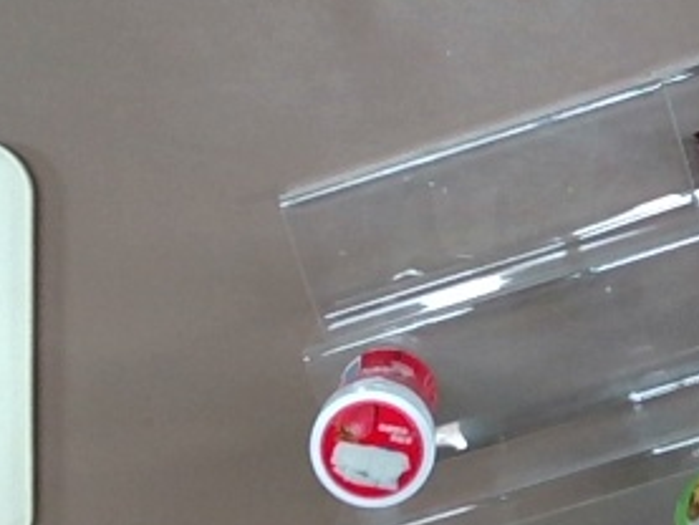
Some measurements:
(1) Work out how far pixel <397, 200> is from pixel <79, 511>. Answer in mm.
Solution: 271 millimeters
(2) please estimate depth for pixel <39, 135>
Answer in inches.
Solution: 24.1 inches
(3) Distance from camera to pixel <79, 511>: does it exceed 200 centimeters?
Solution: nope
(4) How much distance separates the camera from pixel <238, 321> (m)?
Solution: 0.610 meters
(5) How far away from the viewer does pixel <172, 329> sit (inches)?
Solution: 24.3 inches
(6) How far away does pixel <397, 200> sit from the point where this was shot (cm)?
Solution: 58.2 centimeters
